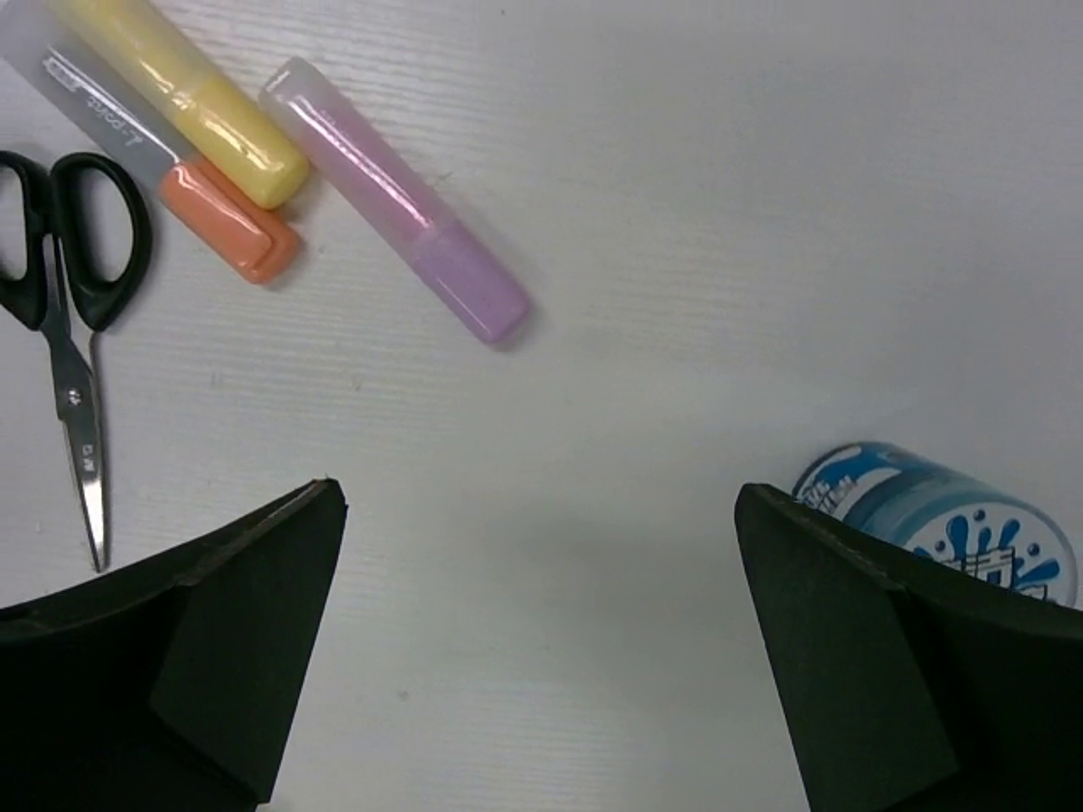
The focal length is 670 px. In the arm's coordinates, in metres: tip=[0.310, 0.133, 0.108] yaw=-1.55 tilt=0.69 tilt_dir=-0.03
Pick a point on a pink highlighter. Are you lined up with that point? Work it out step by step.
Pink highlighter: pixel (317, 117)
Where the gripper would land if lowered straight down: (529, 410)
Gap right in the image ~ -0.071 m
Gap up in the image ~ 0.104 m
Image right, in the arm's axes = (cos(yaw), sin(yaw)) = (cos(-1.55), sin(-1.55)) = (0.021, -1.000)
Image up, in the arm's axes = (-sin(yaw), cos(yaw)) = (1.000, 0.021)
Move = gap right * image right + gap up * image up = -0.071 * (0.021, -1.000) + 0.104 * (1.000, 0.021) = (0.103, 0.073) m
Goal = tip + move = (0.310, 0.133) + (0.103, 0.073) = (0.413, 0.206) m
Distance to move = sqrt(0.103**2 + 0.073**2) = 0.126 m
Lined up (within 0.02 m)? 0.126 >= 0.02, so no
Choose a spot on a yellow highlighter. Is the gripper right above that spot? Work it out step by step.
Yellow highlighter: pixel (129, 32)
Where the gripper would land if lowered straight down: (529, 410)
Gap right in the image ~ -0.130 m
Gap up in the image ~ 0.131 m
Image right, in the arm's axes = (cos(yaw), sin(yaw)) = (cos(-1.55), sin(-1.55)) = (0.021, -1.000)
Image up, in the arm's axes = (-sin(yaw), cos(yaw)) = (1.000, 0.021)
Move = gap right * image right + gap up * image up = -0.130 * (0.021, -1.000) + 0.131 * (1.000, 0.021) = (0.128, 0.133) m
Goal = tip + move = (0.310, 0.133) + (0.128, 0.133) = (0.438, 0.266) m
Distance to move = sqrt(0.128**2 + 0.133**2) = 0.185 m
Lined up (within 0.02 m)? 0.185 >= 0.02, so no
